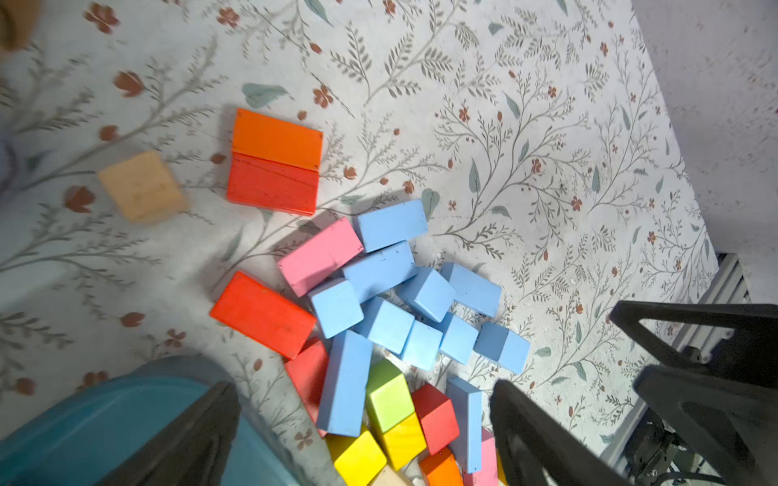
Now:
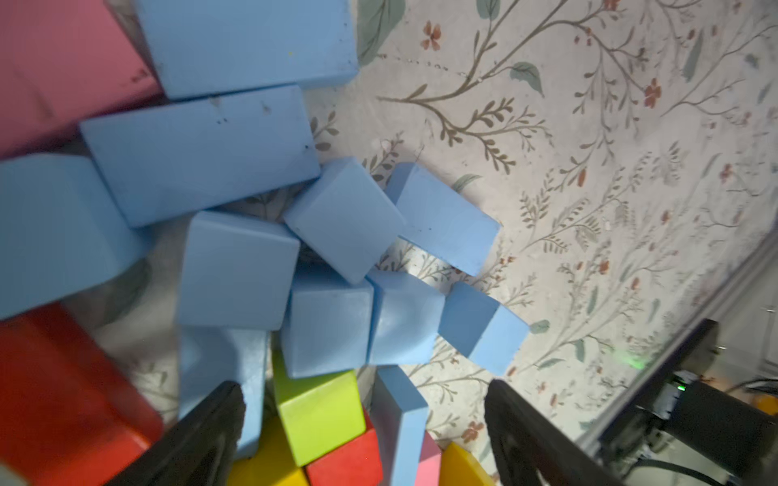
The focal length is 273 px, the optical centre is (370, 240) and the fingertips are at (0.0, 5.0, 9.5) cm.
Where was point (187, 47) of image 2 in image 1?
[372, 234]
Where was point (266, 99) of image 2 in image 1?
[396, 248]
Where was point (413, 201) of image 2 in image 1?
[456, 280]
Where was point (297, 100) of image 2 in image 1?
[407, 246]
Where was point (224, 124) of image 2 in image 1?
[384, 261]
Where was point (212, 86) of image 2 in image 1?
[379, 246]
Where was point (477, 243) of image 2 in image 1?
[489, 297]
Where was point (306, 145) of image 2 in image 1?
[411, 262]
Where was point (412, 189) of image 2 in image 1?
[455, 275]
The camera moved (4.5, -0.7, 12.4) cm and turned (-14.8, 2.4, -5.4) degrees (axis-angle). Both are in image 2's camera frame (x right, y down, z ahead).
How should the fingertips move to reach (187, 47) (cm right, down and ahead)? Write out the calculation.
Match in image 1: (372, 234)
Lens distortion: small
Without the rotation = (372, 234) rotated by (14.8, -2.4, 5.4) degrees = (364, 161)
Shift in x = 364 - 187 = 177 px
Pixels from centre = 364 - 370 = -6 px
Depth = (focal length * move right - pixels from centre * move ahead) / shift = (273 * 4.5 - (-6) * 12.4) / 177 = (1228.5 - (-74.4)) / 177 = 1302.9 / 177 = 7.4 cm
Right of the camera: about -4.9 cm
Down from the camera: about -4.9 cm
Offset = (right, down, depth) - fingertips = (-4.9, -4.9, 7.4) - (0.0, 5.0, 9.5) = (-4.9, -9.9, -2.1) cm
If I closed now, would that point be between the fingertips? no
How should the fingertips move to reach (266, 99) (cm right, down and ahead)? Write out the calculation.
Match in image 1: (396, 248)
Lens distortion: small
Without the rotation = (396, 248) rotated by (14.8, -2.4, 5.4) degrees = (387, 179)
Shift in x = 387 - 266 = 121 px
Pixels from centre = 387 - 370 = 17 px
Depth = (focal length * move right - pixels from centre * move ahead) / shift = (273 * 4.5 - 17 * 12.4) / 121 = (1228.5 - 210.8) / 121 = 1017.7 / 121 = 8.4 cm
Right of the camera: about -3.2 cm
Down from the camera: about -4.1 cm
Offset = (right, down, depth) - fingertips = (-3.2, -4.1, 8.4) - (0.0, 5.0, 9.5) = (-3.2, -9.1, -1.1) cm
If I closed now, would that point be between the fingertips? no
